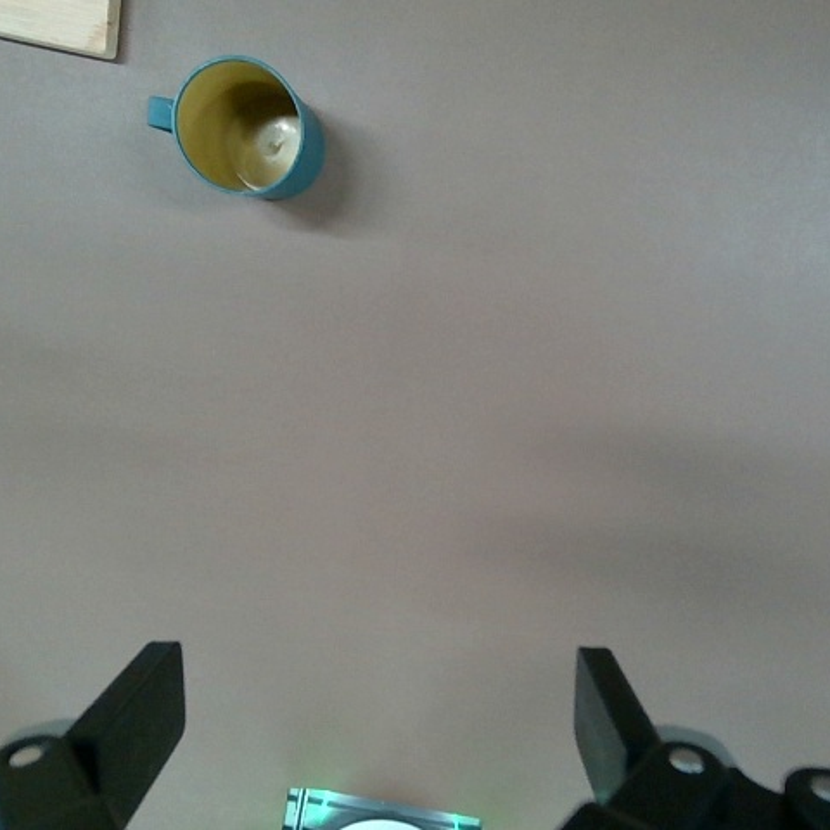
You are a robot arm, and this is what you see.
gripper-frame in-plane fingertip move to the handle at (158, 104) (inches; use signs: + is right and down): [-6, -9]
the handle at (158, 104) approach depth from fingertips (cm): 29
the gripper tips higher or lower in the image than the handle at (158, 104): lower
